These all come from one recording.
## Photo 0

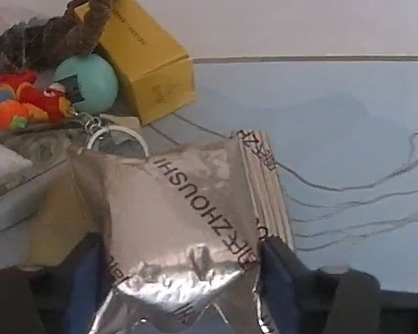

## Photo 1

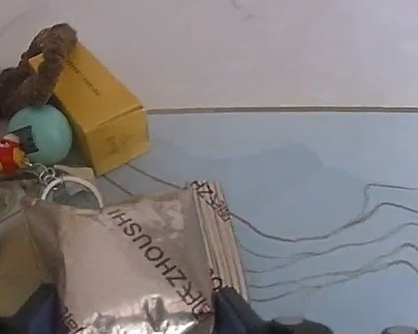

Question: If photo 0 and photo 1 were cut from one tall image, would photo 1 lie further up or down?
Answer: up

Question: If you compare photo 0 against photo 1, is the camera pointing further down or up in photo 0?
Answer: down

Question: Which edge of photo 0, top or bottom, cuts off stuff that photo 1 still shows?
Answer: top

